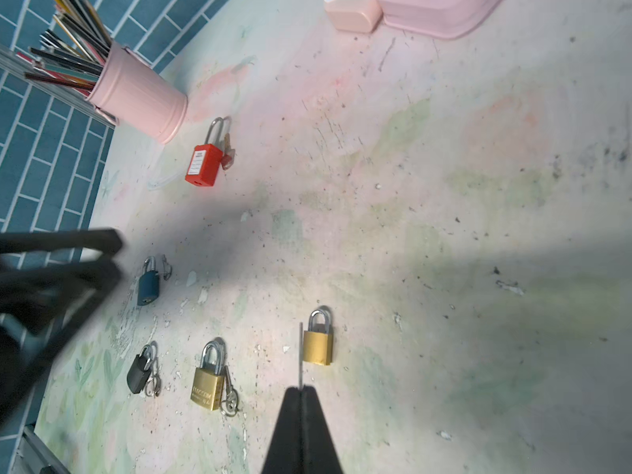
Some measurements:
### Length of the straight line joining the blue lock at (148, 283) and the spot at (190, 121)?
roughly 24.9 cm

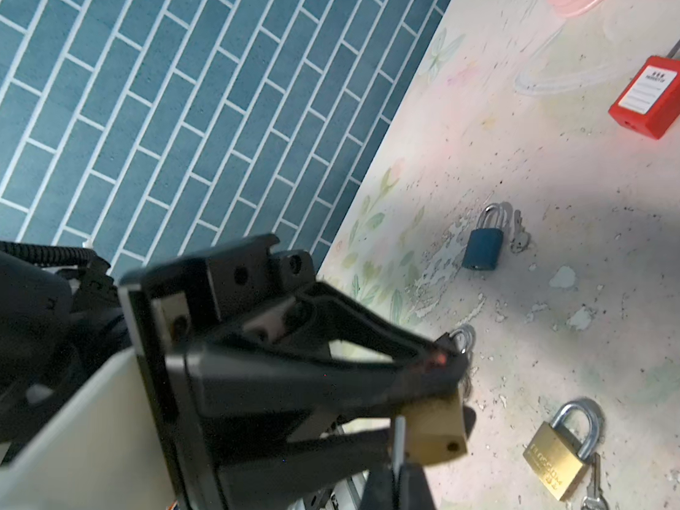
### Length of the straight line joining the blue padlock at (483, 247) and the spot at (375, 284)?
roughly 20.2 cm

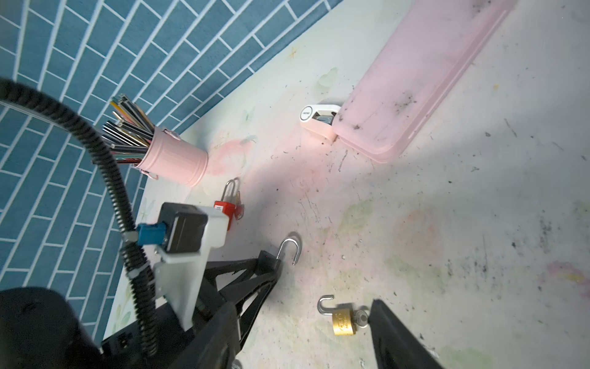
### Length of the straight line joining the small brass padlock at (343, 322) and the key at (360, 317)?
roughly 1.7 cm

